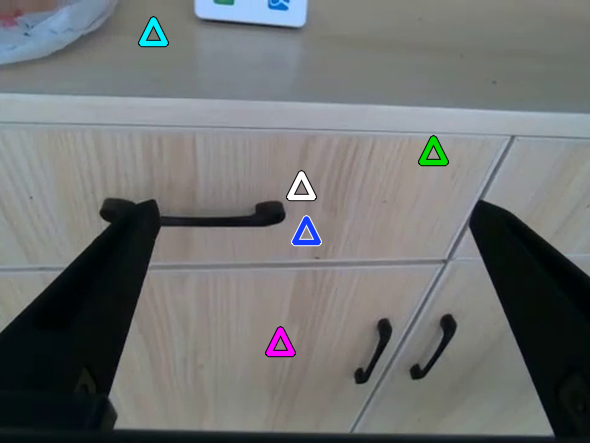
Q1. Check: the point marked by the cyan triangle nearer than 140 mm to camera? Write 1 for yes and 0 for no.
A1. 0

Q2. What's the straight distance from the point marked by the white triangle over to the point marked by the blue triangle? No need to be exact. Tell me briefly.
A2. Looks like 55 mm.

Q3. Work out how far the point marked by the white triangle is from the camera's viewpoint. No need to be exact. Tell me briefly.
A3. 308 mm from the camera.

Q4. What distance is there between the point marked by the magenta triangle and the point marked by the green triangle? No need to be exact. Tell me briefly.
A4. Around 258 mm.

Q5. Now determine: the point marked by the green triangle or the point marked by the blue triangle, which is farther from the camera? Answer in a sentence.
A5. It's the point marked by the blue triangle.

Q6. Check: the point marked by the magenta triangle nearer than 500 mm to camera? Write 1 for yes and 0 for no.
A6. 1

